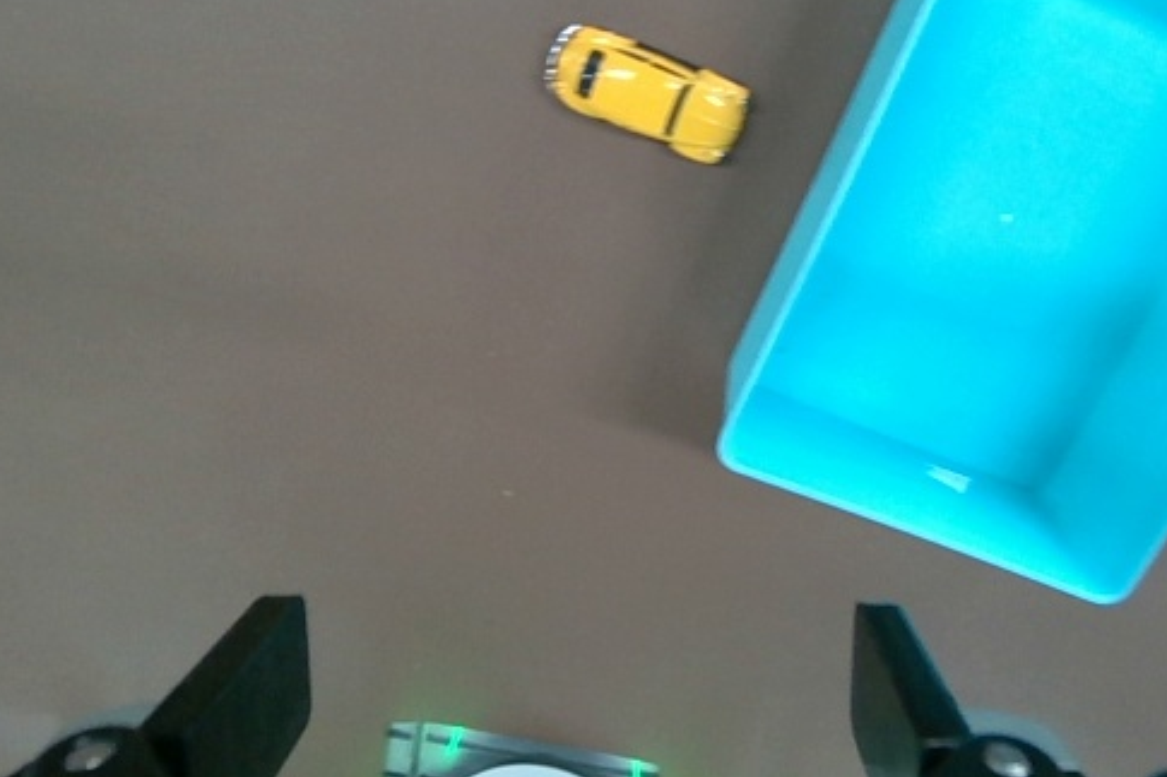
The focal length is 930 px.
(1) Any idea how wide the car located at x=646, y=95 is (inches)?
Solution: ~1.7 inches
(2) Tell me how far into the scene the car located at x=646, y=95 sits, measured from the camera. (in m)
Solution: ~0.487 metres
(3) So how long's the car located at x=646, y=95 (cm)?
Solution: ~11.2 centimetres
